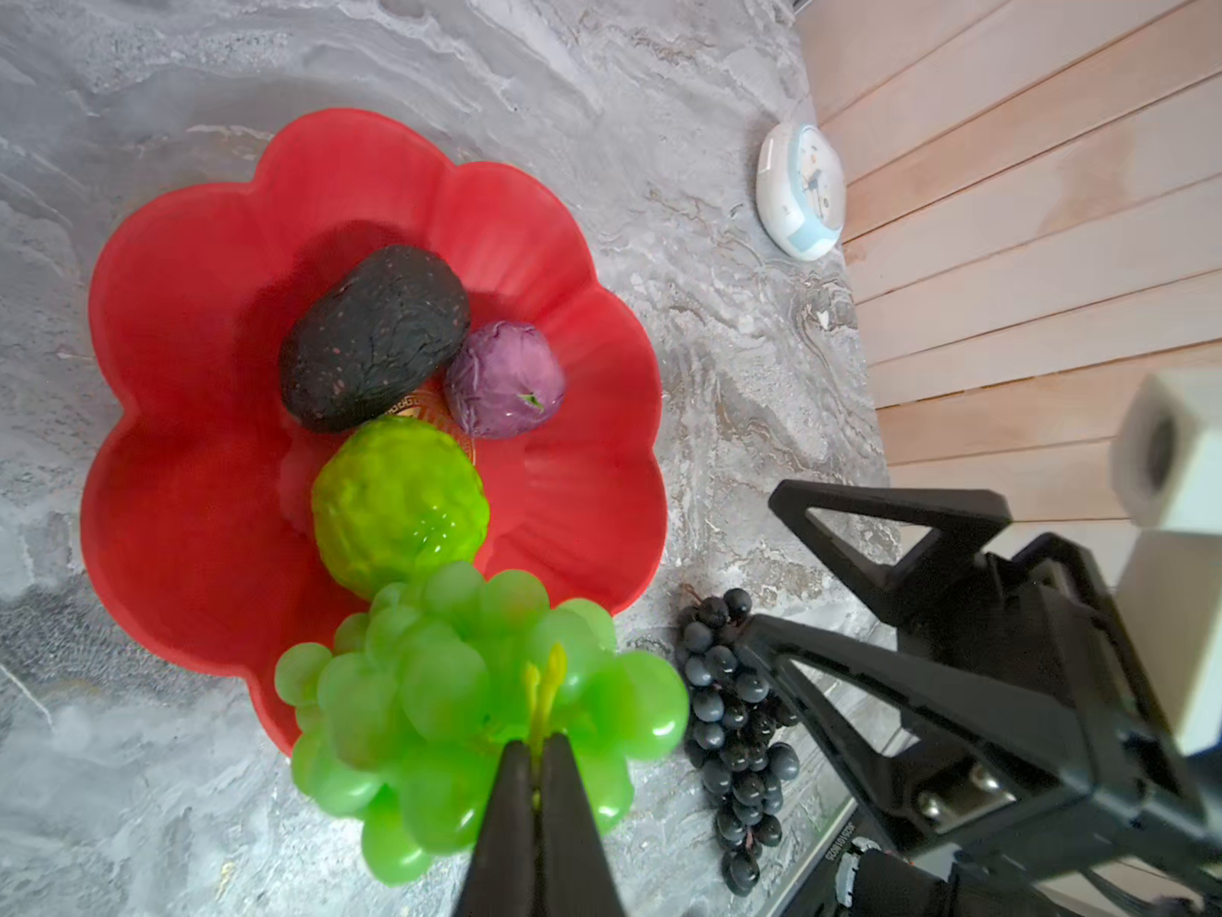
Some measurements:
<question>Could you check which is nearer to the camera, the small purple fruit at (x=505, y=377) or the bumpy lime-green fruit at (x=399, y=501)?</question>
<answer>The bumpy lime-green fruit, by the look of it.</answer>
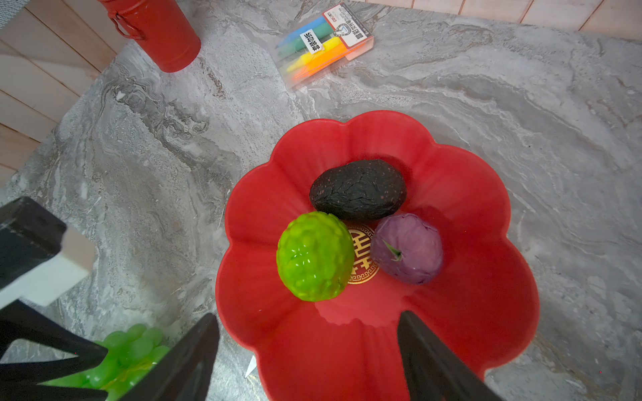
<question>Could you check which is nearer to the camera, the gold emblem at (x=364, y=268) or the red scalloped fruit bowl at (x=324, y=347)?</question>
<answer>The red scalloped fruit bowl, by the look of it.</answer>
